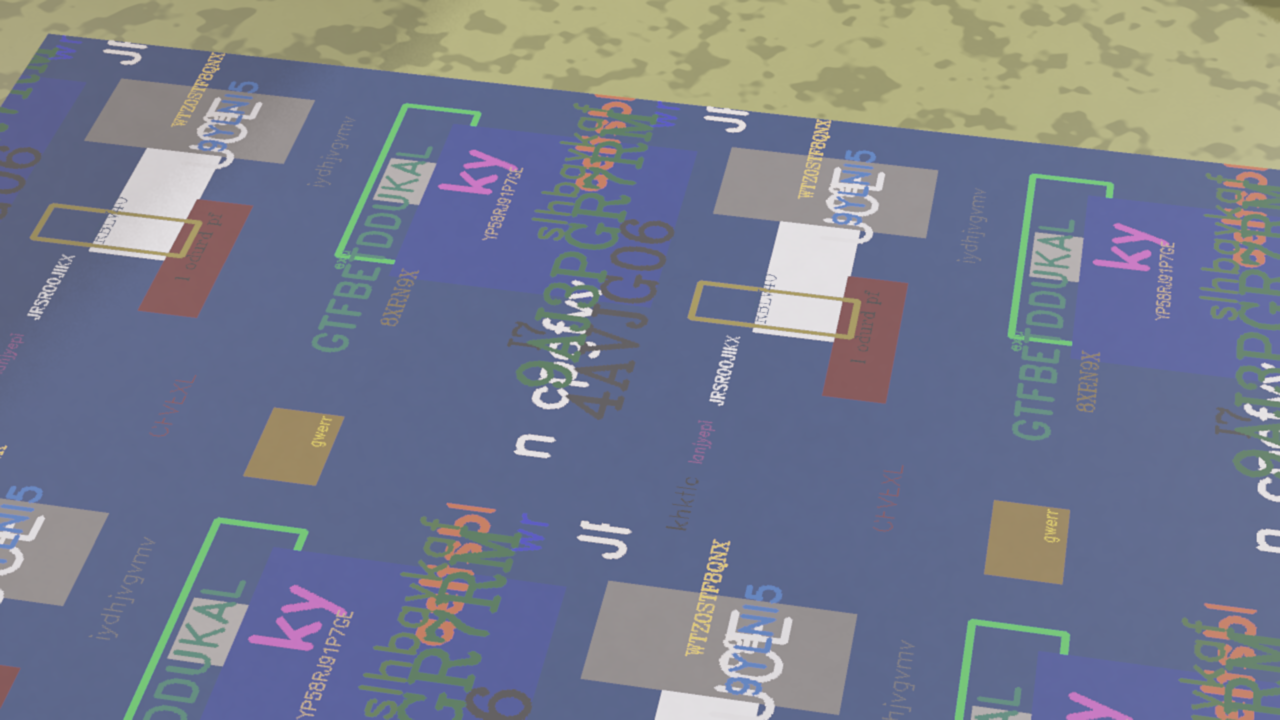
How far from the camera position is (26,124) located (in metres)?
0.40

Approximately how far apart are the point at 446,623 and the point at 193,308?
0.07m

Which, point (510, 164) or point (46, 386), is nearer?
point (46, 386)

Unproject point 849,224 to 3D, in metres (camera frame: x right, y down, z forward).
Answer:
(0.029, -0.018, 0.382)

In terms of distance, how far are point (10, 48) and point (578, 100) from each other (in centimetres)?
10.0

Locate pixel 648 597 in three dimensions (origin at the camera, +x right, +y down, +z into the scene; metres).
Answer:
(0.001, 0.028, 0.325)

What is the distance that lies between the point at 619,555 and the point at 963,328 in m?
0.06

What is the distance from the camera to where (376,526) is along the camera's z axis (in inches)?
13.14

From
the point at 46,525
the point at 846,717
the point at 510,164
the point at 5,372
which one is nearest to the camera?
the point at 846,717

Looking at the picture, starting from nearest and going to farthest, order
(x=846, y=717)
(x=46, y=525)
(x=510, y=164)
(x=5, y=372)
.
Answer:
(x=846, y=717) < (x=46, y=525) < (x=5, y=372) < (x=510, y=164)

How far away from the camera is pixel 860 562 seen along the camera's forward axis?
1.081ft

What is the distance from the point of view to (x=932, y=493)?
0.34 m

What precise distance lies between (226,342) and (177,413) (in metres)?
0.01

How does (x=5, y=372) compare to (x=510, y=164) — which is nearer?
(x=5, y=372)

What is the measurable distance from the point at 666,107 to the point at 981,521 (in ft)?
0.31

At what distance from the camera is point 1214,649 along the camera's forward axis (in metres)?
0.32

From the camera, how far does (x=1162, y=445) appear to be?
1.136 feet

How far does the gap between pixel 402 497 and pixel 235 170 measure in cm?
7.3

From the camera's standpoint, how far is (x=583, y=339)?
0.36 m

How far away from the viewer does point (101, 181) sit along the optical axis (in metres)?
0.39

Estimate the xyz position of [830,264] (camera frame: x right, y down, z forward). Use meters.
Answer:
(0.026, -0.013, 0.375)

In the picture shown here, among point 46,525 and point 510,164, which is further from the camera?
point 510,164

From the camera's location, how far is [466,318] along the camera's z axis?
365mm
